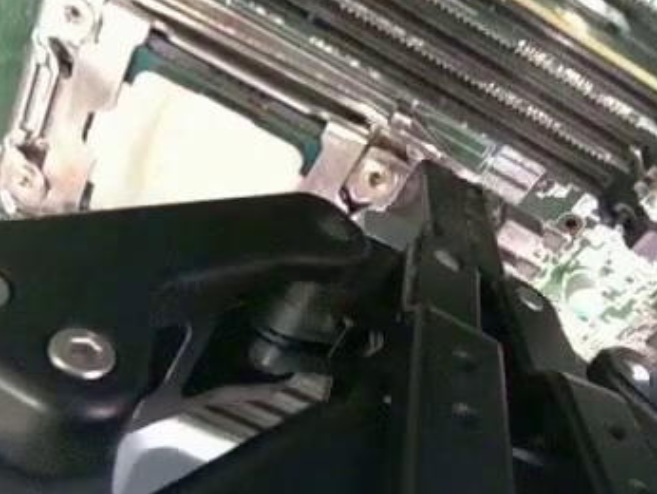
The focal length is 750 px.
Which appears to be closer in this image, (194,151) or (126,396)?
(126,396)

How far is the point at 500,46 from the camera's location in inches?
5.76

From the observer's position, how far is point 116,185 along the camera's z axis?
176 mm

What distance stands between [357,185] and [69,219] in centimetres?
8.8

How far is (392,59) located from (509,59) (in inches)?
0.93

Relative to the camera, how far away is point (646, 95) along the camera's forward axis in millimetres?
144

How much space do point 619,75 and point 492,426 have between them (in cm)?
9.0

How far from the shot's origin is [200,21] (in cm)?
15.4

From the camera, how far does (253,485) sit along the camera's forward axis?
7.1cm

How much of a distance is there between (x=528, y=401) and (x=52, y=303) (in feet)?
0.205

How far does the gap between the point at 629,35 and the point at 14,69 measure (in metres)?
0.130

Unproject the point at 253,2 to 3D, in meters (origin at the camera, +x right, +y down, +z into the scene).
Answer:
(-0.015, -0.048, 0.150)

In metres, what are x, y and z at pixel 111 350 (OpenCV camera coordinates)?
(-0.021, 0.010, 0.074)

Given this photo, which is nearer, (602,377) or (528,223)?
(602,377)

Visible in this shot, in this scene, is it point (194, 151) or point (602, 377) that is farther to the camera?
point (194, 151)

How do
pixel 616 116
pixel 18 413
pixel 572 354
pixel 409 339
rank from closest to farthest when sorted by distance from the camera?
pixel 18 413 → pixel 409 339 → pixel 572 354 → pixel 616 116

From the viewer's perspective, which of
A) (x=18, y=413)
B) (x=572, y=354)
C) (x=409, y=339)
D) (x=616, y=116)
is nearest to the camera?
(x=18, y=413)

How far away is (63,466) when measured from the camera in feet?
0.233

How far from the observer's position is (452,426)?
0.258 feet

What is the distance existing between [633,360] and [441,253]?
0.036m

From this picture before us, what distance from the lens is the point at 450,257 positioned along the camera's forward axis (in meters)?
0.126

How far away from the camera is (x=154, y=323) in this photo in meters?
0.080

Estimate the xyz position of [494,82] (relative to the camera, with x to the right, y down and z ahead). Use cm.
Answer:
(3.4, -3.3, 15.0)
